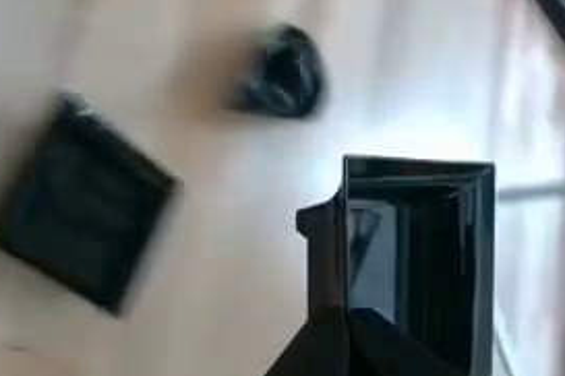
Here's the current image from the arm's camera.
Along the camera's viewing axis, the small square black plate at [90, 193] is 0.25 m out.
For the small square black plate at [90, 193], the width is 0.05 m.
